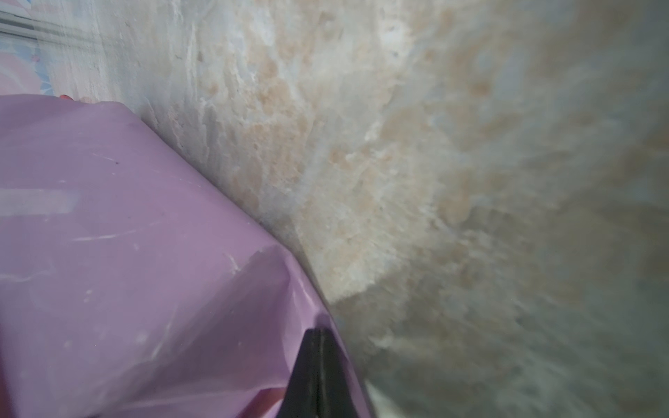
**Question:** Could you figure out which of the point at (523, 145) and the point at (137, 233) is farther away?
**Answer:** point at (137, 233)

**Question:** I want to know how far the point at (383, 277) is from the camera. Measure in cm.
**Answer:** 7.5

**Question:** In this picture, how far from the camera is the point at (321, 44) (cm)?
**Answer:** 7.2

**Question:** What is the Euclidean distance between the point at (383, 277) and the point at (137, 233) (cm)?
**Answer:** 9.0

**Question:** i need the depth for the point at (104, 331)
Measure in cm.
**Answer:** 6.7

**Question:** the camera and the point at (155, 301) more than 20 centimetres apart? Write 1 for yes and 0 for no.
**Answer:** 0

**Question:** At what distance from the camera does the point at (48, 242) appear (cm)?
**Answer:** 8.2

